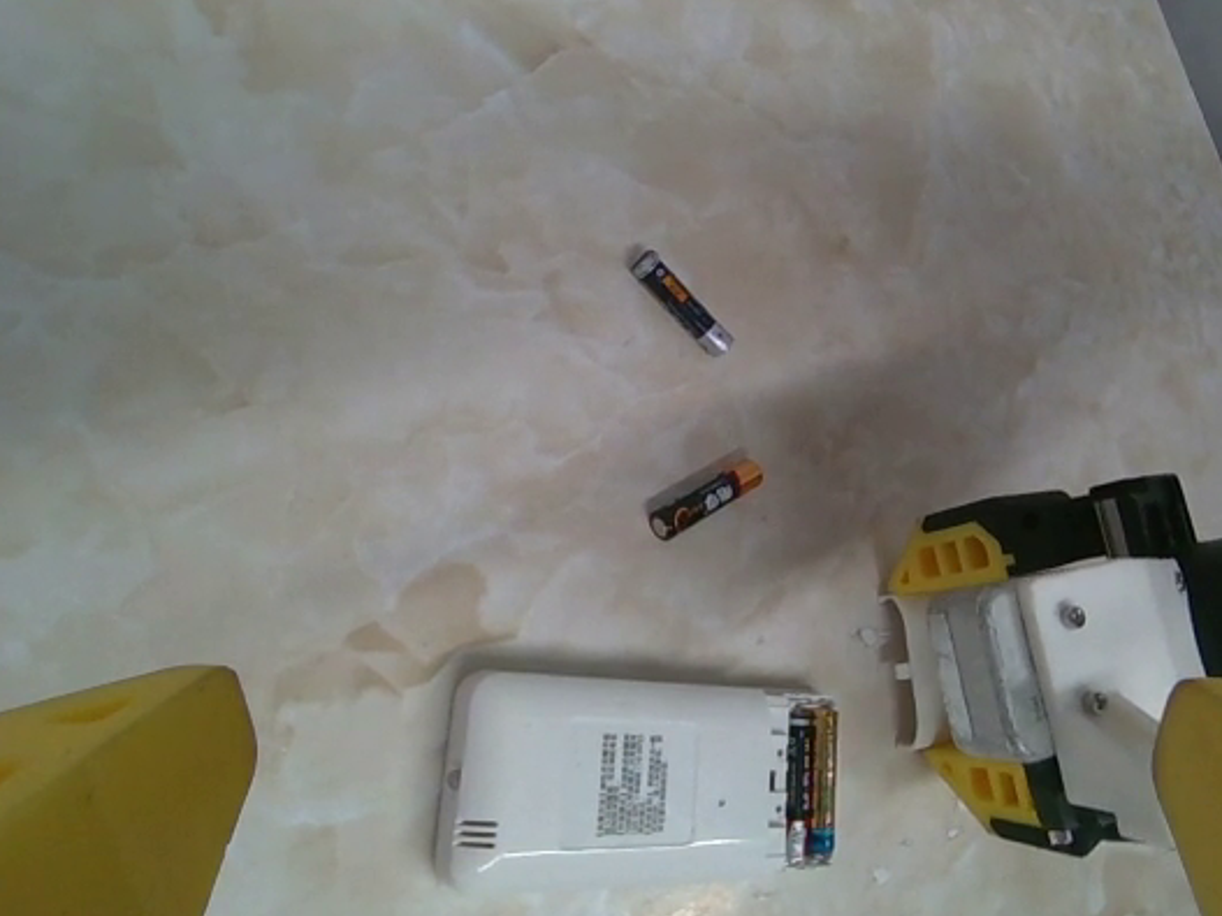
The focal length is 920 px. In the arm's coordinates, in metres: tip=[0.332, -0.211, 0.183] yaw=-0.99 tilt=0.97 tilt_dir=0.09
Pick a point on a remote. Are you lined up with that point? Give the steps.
Remote: pixel (622, 773)
Where the gripper would land if lowered straight down: (312, 721)
Error right in the picture ≈ 0.078 m
Error up in the picture ≈ -0.013 m
Picture right, in the arm's axes = (cos(yaw), sin(yaw)) = (cos(-0.99), sin(-0.99)) = (0.549, -0.836)
Picture up, in the arm's axes = (-sin(yaw), cos(yaw)) = (0.836, 0.549)
Move = error right × picture right + error up × picture up = 0.078 × (0.549, -0.836) + (-0.013) × (0.836, 0.549) = (0.032, -0.072) m
New position = tip + move = (0.332, -0.211) + (0.032, -0.072) = (0.364, -0.283) m
Distance to move = √(0.032² + (-0.072)²) = 0.079 m
Lined up (within 0.02 m)? 0.079 ≥ 0.02, so no
